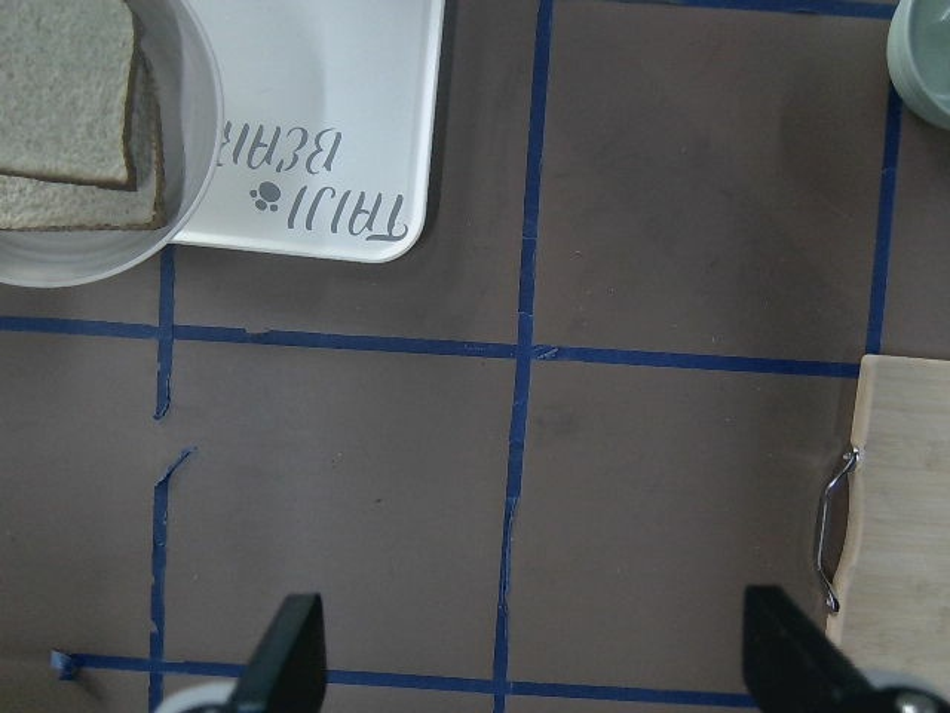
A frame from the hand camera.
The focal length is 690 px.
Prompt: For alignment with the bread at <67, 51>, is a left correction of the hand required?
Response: Yes

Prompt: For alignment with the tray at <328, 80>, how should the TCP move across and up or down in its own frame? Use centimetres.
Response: 11.1 cm to the left, then 20.5 cm up

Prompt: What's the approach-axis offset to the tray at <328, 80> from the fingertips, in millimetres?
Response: Roughly 318 mm

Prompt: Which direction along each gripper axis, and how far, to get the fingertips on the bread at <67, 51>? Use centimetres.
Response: 21.8 cm to the left, then 18.9 cm up, then 20.4 cm forward

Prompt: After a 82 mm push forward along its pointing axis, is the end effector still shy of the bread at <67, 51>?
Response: Yes

